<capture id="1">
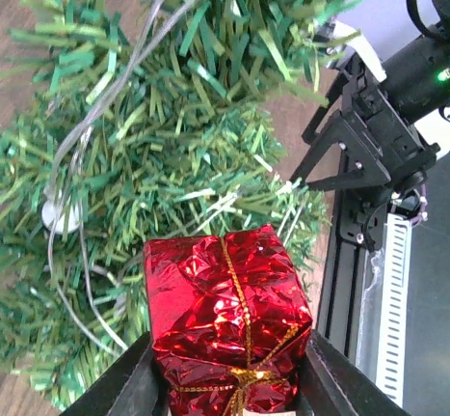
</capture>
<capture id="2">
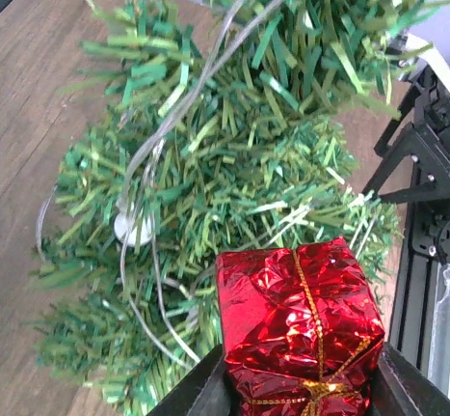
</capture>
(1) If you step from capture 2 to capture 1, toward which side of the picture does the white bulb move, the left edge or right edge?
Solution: left edge
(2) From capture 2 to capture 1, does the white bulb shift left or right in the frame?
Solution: left
